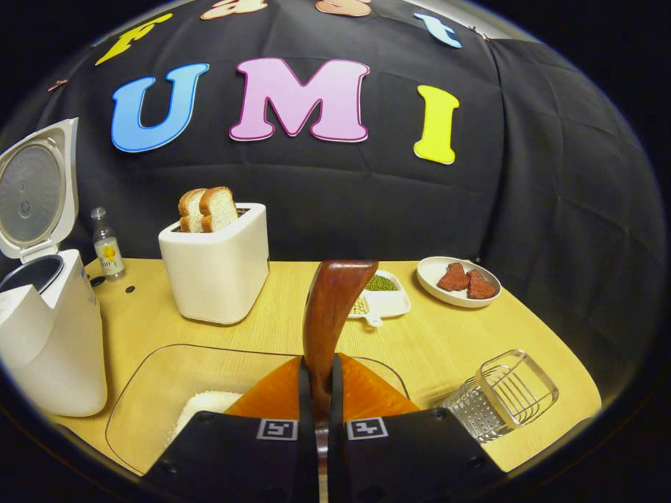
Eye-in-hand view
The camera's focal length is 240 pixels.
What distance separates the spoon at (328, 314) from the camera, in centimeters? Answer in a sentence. Looking through the camera, the spoon at (328, 314) is about 10.1 cm away.
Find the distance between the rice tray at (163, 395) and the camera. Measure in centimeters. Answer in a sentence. The rice tray at (163, 395) is at a depth of 16.9 cm.
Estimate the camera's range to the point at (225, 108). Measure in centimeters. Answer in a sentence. From where the picture was taken, the point at (225, 108) is about 43.9 cm away.
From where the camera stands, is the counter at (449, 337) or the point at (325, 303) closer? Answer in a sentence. Looking at the counter at (449, 337) and the point at (325, 303), what sits nearer the lens is the point at (325, 303).
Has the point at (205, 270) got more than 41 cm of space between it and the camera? No.
